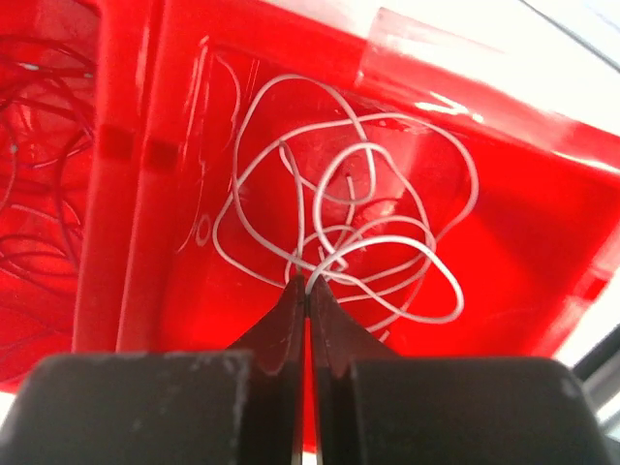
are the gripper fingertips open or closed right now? The fingertips are closed together.
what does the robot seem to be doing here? picking a white cord-like loop from a red bin
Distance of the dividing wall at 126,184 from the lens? 8.2 centimetres
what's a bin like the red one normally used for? holding and sorting small items
